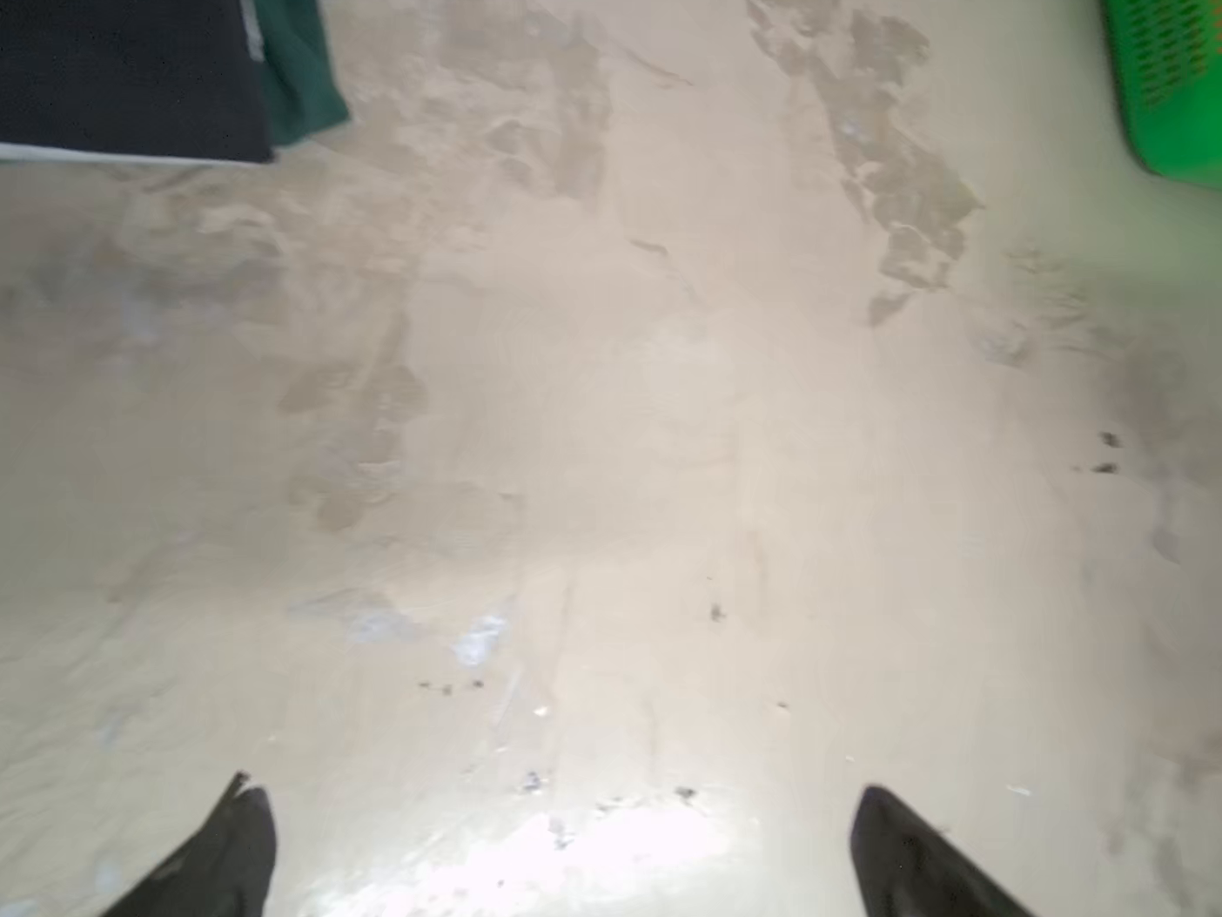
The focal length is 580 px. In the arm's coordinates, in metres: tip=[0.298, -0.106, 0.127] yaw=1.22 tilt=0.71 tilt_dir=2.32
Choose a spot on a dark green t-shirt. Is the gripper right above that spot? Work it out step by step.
Dark green t-shirt: pixel (302, 72)
Going straight down, the gripper lands at: (440, 691)
Offset right in the image: about -0.052 m
Offset up in the image: about 0.188 m
Image right, in the arm's axes = (cos(yaw), sin(yaw)) = (cos(1.22), sin(1.22)) = (0.344, 0.939)
Image up, in the arm's axes = (-sin(yaw), cos(yaw)) = (-0.939, 0.344)
Move = offset right * image right + offset up * image up = -0.052 * (0.344, 0.939) + 0.188 * (-0.939, 0.344) = (-0.194, 0.016) m
Goal = tip + move = (0.298, -0.106) + (-0.194, 0.016) = (0.104, -0.090) m
Distance to move = sqrt((-0.194)^2 + 0.016^2) = 0.195 m
Lined up (within 0.02 m)? 0.195 >= 0.02, so no
